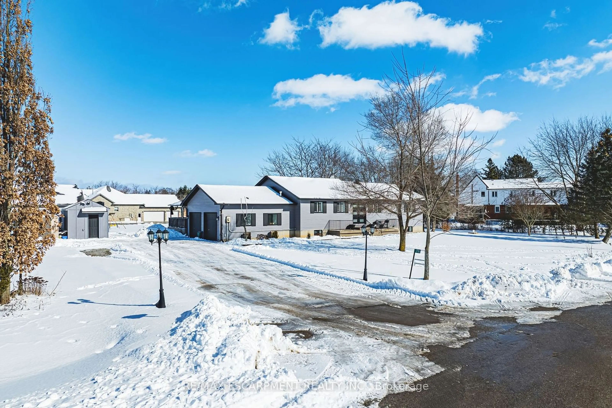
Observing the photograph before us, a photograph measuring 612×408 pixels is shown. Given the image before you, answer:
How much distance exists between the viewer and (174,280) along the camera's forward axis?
525 inches

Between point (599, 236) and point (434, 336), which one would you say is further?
point (599, 236)

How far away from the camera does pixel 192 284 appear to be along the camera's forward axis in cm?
1281

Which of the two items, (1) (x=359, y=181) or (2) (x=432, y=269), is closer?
(2) (x=432, y=269)

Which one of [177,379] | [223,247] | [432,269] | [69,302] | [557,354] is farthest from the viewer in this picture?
[223,247]

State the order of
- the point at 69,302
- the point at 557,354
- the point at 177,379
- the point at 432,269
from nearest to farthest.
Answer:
the point at 177,379
the point at 557,354
the point at 69,302
the point at 432,269

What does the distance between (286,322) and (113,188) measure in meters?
68.3

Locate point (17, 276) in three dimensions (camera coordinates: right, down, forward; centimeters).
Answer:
(-1155, 289, 1353)

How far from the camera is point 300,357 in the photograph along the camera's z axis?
646cm

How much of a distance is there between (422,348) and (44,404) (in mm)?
6429

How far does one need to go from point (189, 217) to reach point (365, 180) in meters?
18.9

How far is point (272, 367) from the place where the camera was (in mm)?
5809

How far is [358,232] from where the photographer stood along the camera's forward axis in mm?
33312

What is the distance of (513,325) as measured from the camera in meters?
8.47

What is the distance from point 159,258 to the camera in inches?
433

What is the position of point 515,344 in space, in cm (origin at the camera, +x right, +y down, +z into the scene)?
(453, 303, 730)

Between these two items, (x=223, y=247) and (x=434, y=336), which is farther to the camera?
(x=223, y=247)

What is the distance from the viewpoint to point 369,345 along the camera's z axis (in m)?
7.12

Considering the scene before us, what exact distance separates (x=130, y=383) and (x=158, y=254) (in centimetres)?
1585

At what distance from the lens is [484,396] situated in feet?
17.1

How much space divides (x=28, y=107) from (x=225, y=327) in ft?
31.7

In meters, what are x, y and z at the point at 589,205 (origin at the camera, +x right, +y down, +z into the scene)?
(22.62, 0.09, 26.92)

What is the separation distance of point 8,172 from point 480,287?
1505cm
